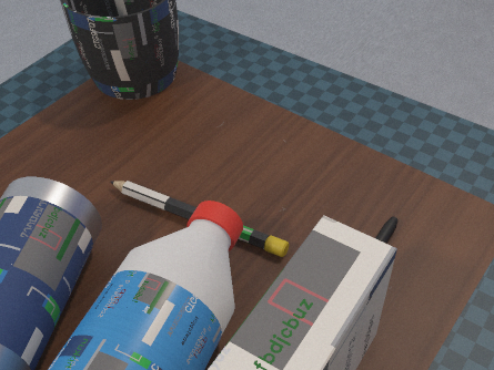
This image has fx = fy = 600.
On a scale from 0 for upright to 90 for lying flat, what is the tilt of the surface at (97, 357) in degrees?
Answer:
86
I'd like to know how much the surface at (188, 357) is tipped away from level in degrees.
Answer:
63
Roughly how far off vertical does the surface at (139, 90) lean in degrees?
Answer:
13
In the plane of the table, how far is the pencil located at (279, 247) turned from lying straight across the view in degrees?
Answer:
28
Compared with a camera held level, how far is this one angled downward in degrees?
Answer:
46
